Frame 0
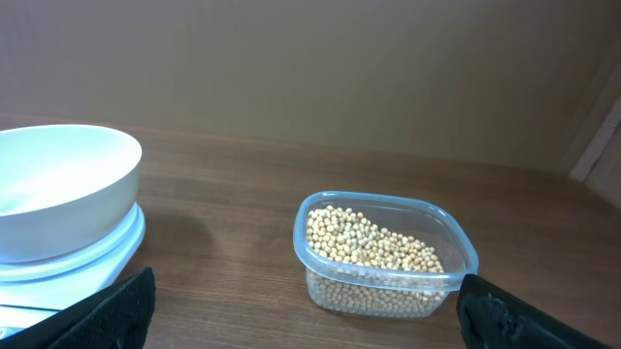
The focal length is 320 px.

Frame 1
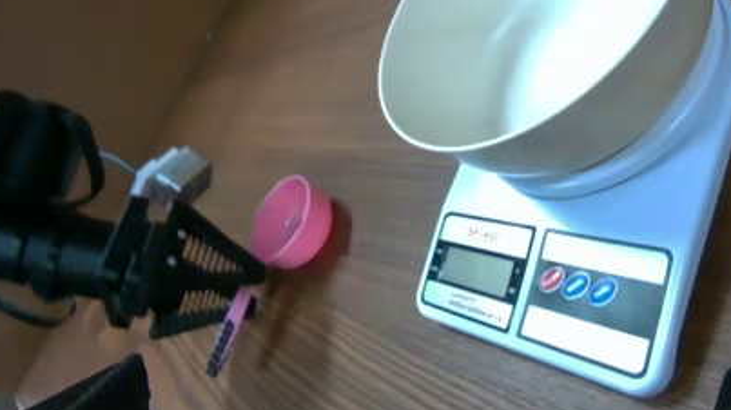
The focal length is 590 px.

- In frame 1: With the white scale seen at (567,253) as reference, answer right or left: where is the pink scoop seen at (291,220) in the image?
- Left.
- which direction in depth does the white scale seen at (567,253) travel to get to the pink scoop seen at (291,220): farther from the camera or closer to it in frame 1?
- Farther.
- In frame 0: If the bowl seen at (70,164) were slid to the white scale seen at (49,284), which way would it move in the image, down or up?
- Down.
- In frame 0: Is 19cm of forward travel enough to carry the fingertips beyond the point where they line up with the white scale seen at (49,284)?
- Yes.
